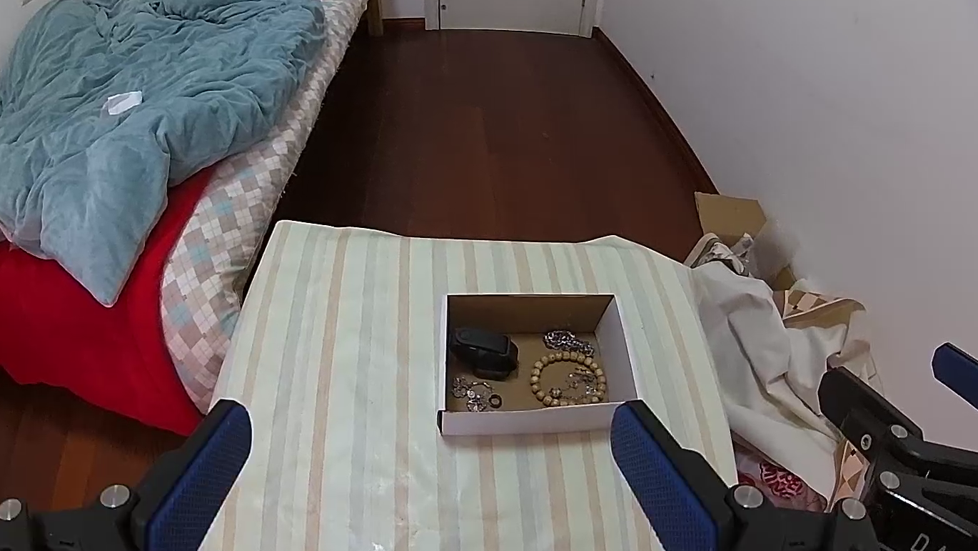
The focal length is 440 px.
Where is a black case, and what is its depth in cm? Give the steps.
Location: (483, 349)
Edges: (449, 347), (518, 361)
Apparent size = √((518 - 449)² + (361 - 347)²) = 70 px
Actual size ≈ 6.9 cm
Distance = focal length × actual size / apparent size = 440 × 6.9 / 70 = 43.4 cm
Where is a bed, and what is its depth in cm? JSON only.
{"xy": [91, 133], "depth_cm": 51.6}
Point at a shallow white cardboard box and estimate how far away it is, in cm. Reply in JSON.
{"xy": [526, 422], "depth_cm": 37.4}
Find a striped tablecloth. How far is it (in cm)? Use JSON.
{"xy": [355, 397], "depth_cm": 43.6}
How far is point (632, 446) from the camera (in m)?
0.095
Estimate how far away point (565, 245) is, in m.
0.558
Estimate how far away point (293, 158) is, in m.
0.765
